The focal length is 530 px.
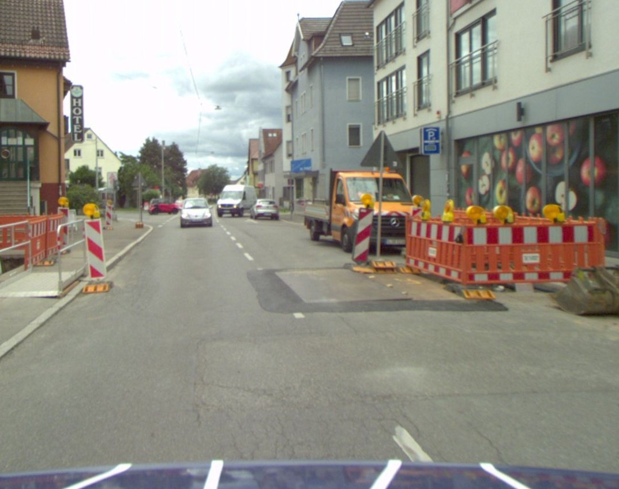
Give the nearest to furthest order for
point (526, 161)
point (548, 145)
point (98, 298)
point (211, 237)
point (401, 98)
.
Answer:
point (98, 298) < point (548, 145) < point (526, 161) < point (211, 237) < point (401, 98)

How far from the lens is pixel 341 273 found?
11.6m

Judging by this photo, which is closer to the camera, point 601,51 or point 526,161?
point 601,51

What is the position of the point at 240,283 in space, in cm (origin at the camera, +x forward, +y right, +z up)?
(996, -140, -72)

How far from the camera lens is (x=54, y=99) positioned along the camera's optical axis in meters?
21.0

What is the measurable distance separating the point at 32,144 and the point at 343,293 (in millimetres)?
15933

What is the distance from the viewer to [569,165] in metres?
13.5

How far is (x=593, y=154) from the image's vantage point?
41.8ft

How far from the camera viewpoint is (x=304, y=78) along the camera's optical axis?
131ft

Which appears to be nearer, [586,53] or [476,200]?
[586,53]

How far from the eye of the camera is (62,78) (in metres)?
21.1

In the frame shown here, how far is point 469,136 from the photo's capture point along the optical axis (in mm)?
17709

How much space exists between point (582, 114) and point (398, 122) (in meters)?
11.8

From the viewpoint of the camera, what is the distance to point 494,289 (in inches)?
343

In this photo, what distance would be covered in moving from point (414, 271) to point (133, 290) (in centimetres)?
527

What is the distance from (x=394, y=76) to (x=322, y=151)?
36.4ft

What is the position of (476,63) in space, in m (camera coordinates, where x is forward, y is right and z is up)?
(17.07, 4.99, 5.68)

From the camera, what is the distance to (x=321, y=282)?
10014 millimetres

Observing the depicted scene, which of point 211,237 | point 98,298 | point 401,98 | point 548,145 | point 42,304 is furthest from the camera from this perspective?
point 401,98

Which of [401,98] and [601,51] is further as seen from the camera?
[401,98]

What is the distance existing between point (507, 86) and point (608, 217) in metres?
5.04

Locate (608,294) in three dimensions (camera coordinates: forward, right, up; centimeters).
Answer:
(749, 365, -59)

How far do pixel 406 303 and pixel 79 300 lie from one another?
5.28 m
